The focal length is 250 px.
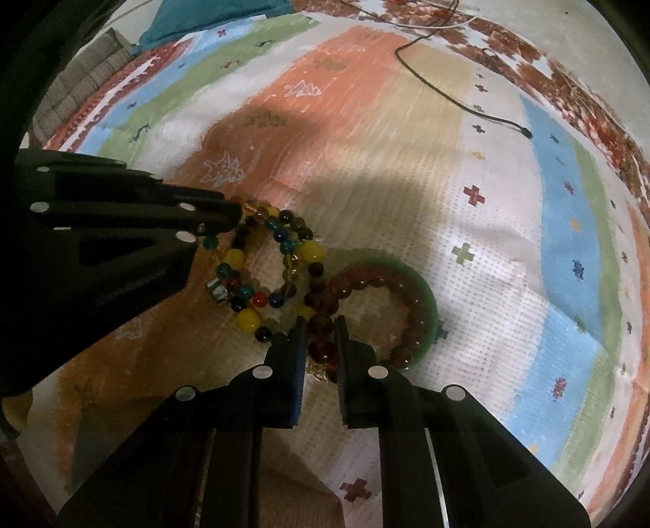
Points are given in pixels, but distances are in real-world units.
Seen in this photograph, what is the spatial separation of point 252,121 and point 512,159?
26.1 cm

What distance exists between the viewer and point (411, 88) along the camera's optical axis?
0.22 meters

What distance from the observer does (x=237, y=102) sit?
20.4cm

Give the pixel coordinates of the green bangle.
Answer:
(423, 301)

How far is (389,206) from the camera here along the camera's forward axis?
6.49 inches

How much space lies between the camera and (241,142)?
18.3 cm

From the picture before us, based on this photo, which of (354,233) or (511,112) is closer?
(354,233)

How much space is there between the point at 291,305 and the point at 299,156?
0.11 metres

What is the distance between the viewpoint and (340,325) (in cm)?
11.0

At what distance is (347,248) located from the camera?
0.16m

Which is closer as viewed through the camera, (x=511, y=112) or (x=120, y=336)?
(x=120, y=336)

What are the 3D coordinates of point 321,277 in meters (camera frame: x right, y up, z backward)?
(-0.002, -0.007, -0.151)

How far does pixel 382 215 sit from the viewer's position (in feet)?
0.53

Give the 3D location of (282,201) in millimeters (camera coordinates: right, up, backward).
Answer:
(-29, 44, -167)

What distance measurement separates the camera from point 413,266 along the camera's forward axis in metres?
0.15

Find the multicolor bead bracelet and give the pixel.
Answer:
(264, 264)

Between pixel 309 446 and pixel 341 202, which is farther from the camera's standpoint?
pixel 341 202

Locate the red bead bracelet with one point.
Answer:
(366, 288)

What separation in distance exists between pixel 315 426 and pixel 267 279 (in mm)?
92

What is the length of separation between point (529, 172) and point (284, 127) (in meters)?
0.25
